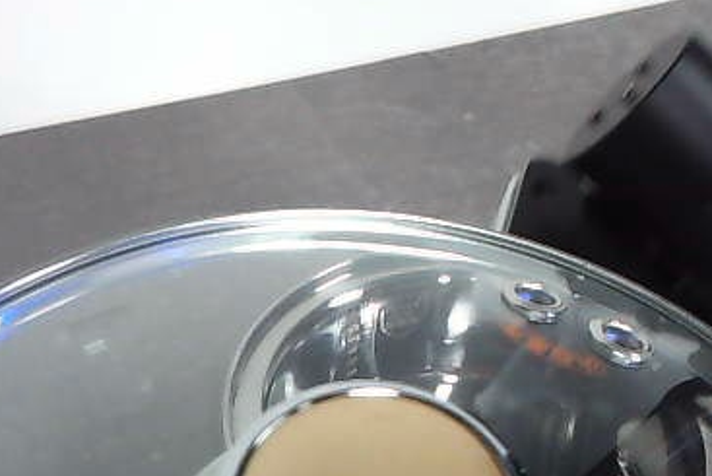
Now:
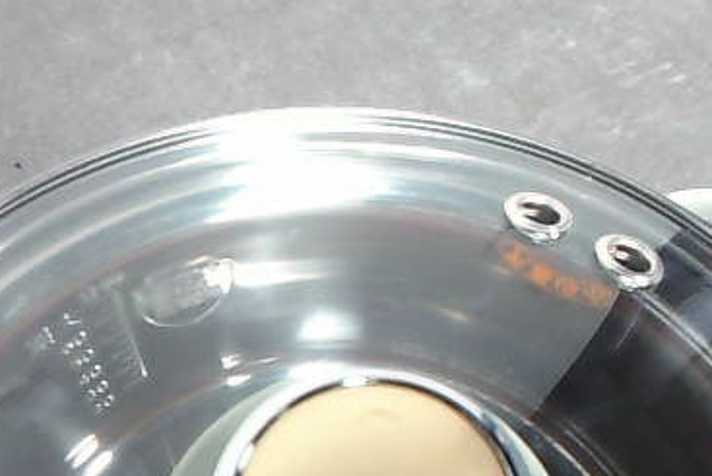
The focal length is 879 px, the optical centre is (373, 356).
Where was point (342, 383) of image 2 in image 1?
moved
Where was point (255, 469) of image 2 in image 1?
moved
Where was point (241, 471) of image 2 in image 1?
moved
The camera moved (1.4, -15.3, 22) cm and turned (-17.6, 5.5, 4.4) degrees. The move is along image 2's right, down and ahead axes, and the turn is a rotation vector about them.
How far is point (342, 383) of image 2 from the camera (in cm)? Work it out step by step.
Match in image 1: it moved, so can't triangulate
Estimated depth ≈ 11.9 cm
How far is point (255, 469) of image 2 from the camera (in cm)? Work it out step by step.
Match in image 1: it moved, so can't triangulate
Estimated depth ≈ 11.2 cm
